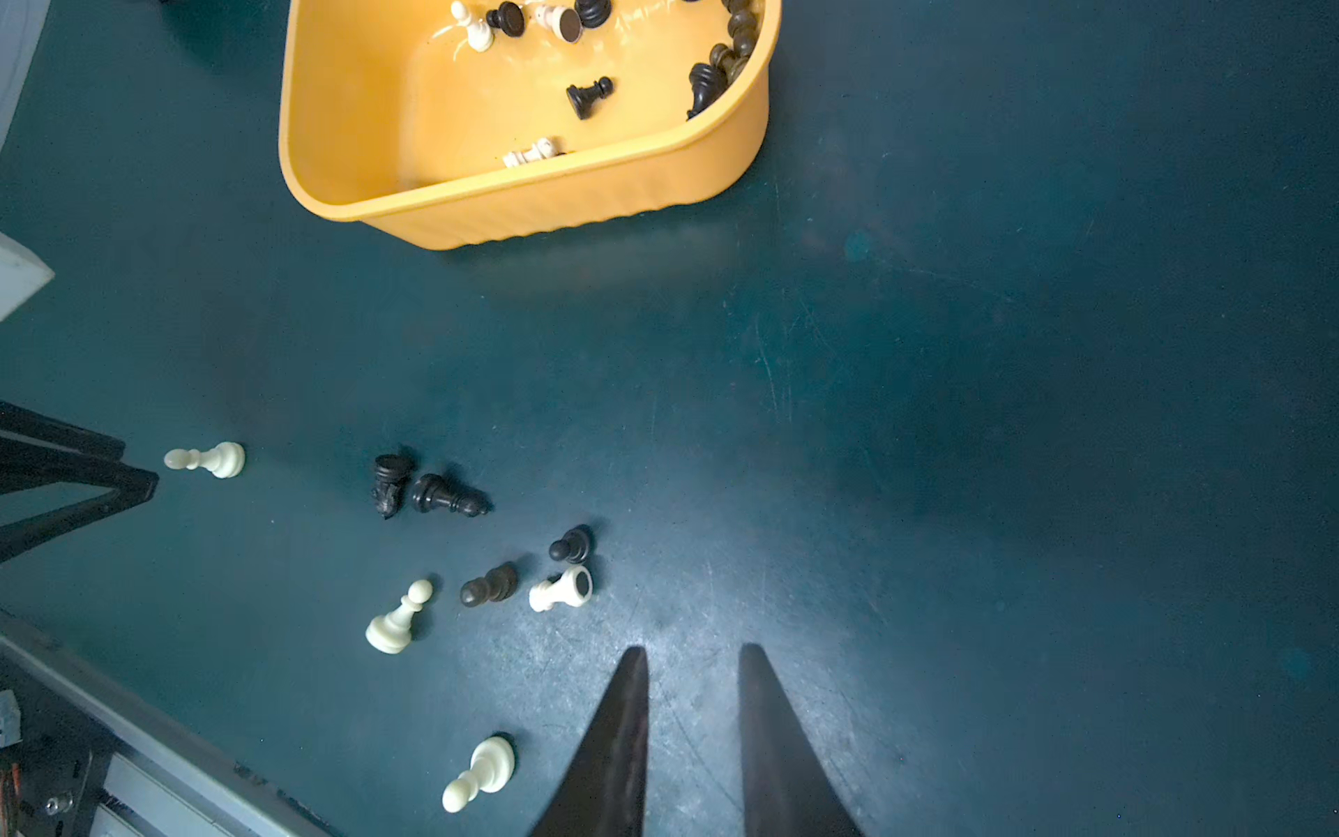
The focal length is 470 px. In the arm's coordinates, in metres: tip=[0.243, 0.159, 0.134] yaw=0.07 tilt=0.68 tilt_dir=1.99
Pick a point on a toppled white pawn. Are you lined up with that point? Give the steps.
Toppled white pawn: at (208, 457)
Going straight down, the gripper lands at: (753, 579)
Error right in the picture ≈ -0.337 m
Error up in the picture ≈ 0.053 m
Picture right, in the arm's axes = (cos(yaw), sin(yaw)) = (cos(0.07), sin(0.07)) = (0.998, 0.070)
Picture up, in the arm's axes = (-sin(yaw), cos(yaw)) = (-0.070, 0.998)
Move = error right × picture right + error up × picture up = -0.337 × (0.998, 0.070) + 0.053 × (-0.070, 0.998) = (-0.340, 0.029) m
Goal = tip + move = (0.243, 0.159) + (-0.340, 0.029) = (-0.097, 0.188) m
Length of the move = √((-0.340)² + 0.029²) = 0.341 m
Lined up (within 0.02 m)? 0.341 ≥ 0.02, so no
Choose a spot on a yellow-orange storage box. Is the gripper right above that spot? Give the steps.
Yellow-orange storage box: at (549, 208)
Going straight down, the gripper lands at: (753, 579)
Error right in the picture ≈ -0.089 m
Error up in the picture ≈ 0.160 m
Picture right, in the arm's axes = (cos(yaw), sin(yaw)) = (cos(0.07), sin(0.07)) = (0.998, 0.070)
Picture up, in the arm's axes = (-sin(yaw), cos(yaw)) = (-0.070, 0.998)
Move = error right × picture right + error up × picture up = -0.089 × (0.998, 0.070) + 0.160 × (-0.070, 0.998) = (-0.100, 0.153) m
Goal = tip + move = (0.243, 0.159) + (-0.100, 0.153) = (0.143, 0.312) m
Length of the move = √((-0.100)² + 0.153²) = 0.183 m
Lined up (within 0.02 m)? 0.183 ≥ 0.02, so no
